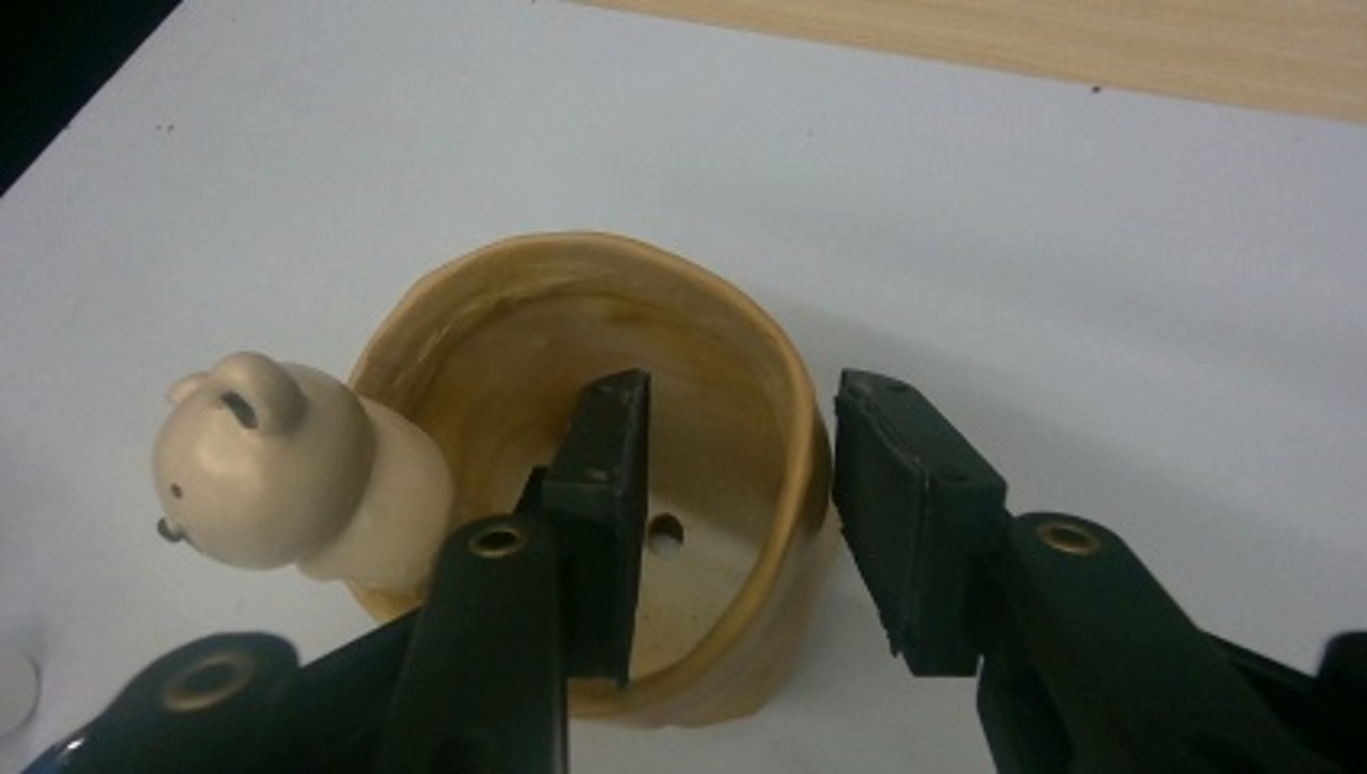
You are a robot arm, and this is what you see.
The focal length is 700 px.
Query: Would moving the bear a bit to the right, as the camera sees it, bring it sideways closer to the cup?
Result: Yes
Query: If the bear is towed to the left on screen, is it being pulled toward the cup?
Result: No
